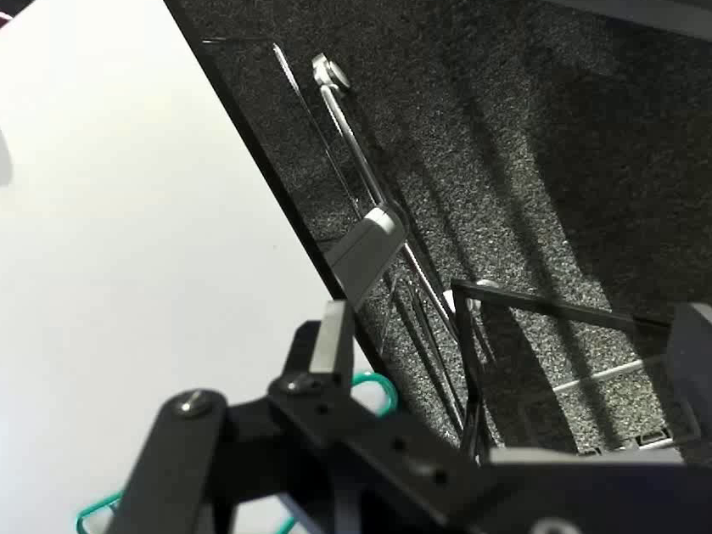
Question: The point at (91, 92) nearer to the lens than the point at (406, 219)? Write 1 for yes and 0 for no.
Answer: 1

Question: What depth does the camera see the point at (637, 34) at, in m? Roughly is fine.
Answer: 1.04

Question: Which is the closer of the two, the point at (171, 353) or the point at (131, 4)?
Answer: point at (131, 4)

